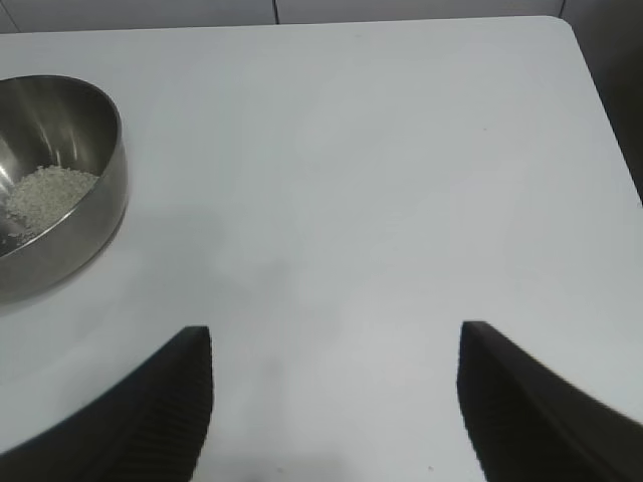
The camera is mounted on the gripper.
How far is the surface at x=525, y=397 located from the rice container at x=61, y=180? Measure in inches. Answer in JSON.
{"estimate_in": 18.3}
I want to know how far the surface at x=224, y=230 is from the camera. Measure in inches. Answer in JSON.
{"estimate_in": 16.7}
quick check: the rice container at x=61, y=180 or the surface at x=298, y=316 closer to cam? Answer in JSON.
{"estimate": "surface at x=298, y=316"}
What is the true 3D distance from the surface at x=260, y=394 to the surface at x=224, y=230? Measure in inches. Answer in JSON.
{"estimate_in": 5.7}
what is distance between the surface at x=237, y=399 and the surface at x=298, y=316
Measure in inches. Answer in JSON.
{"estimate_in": 2.8}
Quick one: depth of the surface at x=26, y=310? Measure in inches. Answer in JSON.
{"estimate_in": 14.9}
